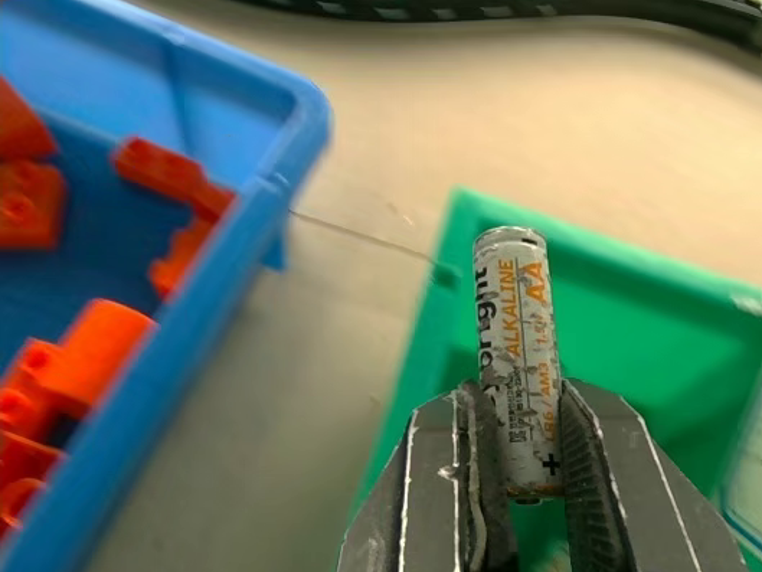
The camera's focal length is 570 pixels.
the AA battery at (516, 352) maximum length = 49 mm
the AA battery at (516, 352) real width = 13 mm
